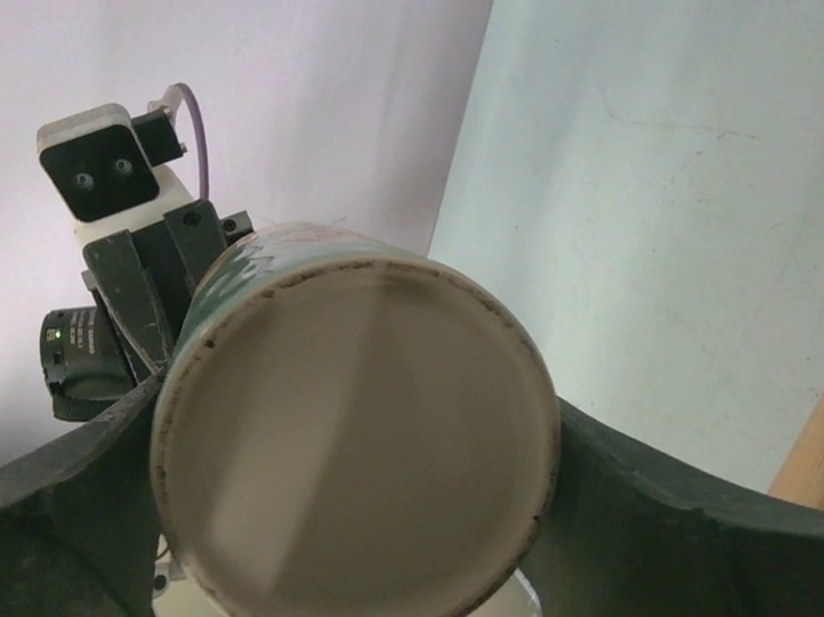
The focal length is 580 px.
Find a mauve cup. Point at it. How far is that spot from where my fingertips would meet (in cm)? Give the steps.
Where the fingertips would meet: pixel (350, 384), depth ≈ 14.9 cm
Mauve cup: pixel (357, 431), depth ≈ 9.8 cm
Ahead = object depth - fingertip depth = 9.8 - 14.9 = -5.1 cm
Right of the fingertips ≈ 0.2 cm
Down from the fingertips ≈ 0.2 cm
Total distance = √(ahead² + right² + down²) = √((-5.1)² + 0.2² + 0.2²) = 5.1 cm
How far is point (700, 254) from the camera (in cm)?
43.6
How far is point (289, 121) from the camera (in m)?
0.746
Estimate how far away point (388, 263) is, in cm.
9.3
